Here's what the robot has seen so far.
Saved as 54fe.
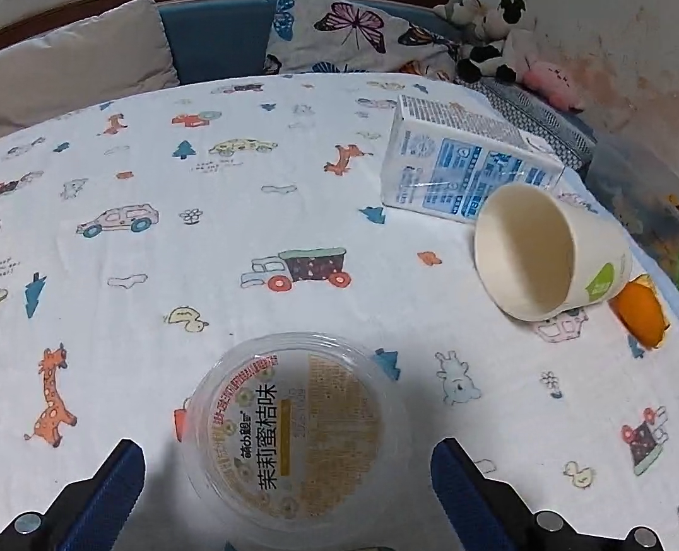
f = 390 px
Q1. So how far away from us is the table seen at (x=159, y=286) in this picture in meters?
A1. The table seen at (x=159, y=286) appears at a camera distance of 0.180 m.

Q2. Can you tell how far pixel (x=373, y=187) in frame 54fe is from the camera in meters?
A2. The distance between the lens and pixel (x=373, y=187) in frame 54fe is 0.262 m.

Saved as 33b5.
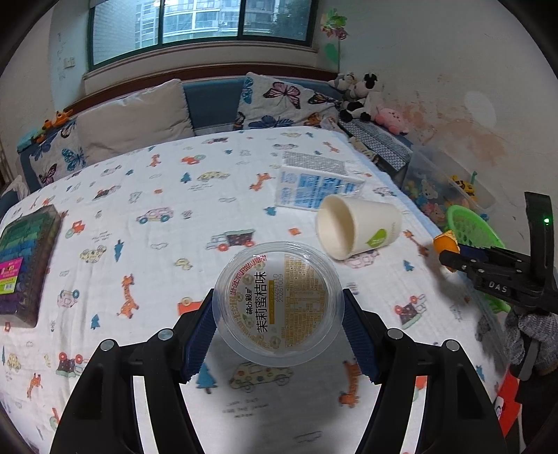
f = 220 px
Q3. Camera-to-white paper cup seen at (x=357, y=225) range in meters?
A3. The scene depth at the white paper cup seen at (x=357, y=225) is 0.195 m.

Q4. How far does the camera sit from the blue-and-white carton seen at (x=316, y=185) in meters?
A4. The camera sees the blue-and-white carton seen at (x=316, y=185) at a depth of 0.257 m.

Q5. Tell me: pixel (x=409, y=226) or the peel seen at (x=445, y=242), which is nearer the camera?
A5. Depth-wise, of pixel (x=409, y=226) and the peel seen at (x=445, y=242), the nearer is the peel seen at (x=445, y=242).

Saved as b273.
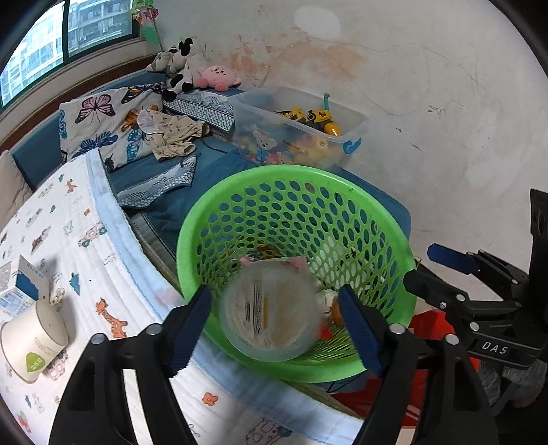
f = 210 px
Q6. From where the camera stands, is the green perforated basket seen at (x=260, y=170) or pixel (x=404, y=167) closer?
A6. Checking the green perforated basket seen at (x=260, y=170) against pixel (x=404, y=167), the one with less depth is the green perforated basket seen at (x=260, y=170).

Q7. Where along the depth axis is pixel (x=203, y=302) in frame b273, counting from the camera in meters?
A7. Relative to the camera, pixel (x=203, y=302) in frame b273 sits at a depth of 0.100 m.

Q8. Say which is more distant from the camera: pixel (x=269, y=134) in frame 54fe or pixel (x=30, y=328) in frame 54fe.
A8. Of the pair pixel (x=269, y=134) in frame 54fe and pixel (x=30, y=328) in frame 54fe, the one farther out is pixel (x=269, y=134) in frame 54fe.

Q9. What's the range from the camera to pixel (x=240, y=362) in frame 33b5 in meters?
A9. Relative to the camera, pixel (x=240, y=362) in frame 33b5 sits at a depth of 0.157 m.

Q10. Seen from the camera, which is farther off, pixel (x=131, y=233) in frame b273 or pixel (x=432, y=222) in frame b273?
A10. Between pixel (x=131, y=233) in frame b273 and pixel (x=432, y=222) in frame b273, the one lying at greater depth is pixel (x=432, y=222) in frame b273.

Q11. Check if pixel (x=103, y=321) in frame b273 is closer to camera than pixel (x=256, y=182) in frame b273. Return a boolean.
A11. true

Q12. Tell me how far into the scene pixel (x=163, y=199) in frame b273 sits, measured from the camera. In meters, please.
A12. Pixel (x=163, y=199) in frame b273 sits 0.627 m from the camera.

